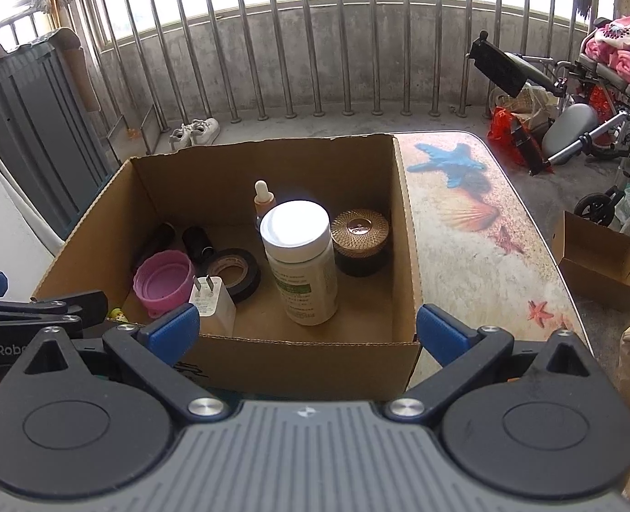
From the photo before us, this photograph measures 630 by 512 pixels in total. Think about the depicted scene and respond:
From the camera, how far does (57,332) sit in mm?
75

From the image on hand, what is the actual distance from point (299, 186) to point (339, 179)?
0.140 feet

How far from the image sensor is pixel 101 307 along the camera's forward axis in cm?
15.9

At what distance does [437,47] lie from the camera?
1286 millimetres

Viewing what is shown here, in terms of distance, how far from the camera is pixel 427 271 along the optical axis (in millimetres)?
339

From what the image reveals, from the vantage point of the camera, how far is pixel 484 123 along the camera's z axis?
1.438 meters

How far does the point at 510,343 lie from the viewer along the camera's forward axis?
7.9cm

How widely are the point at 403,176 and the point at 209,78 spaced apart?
1660mm

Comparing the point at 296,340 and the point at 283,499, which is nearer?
the point at 283,499

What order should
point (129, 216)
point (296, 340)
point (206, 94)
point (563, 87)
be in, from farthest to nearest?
point (206, 94) → point (563, 87) → point (129, 216) → point (296, 340)

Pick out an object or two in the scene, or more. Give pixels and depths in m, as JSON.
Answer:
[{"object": "cardboard box", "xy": [325, 360], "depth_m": 0.191}]

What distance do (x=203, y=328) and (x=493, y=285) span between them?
27.8 cm

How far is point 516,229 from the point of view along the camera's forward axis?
1.171 feet

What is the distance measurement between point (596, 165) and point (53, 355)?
1801 millimetres

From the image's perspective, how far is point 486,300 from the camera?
0.303 meters

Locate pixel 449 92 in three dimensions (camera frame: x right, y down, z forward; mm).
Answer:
(675, -799, 1460)

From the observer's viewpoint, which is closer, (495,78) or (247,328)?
(247,328)

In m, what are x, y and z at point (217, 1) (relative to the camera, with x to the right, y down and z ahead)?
(-0.454, -1.173, 1.219)
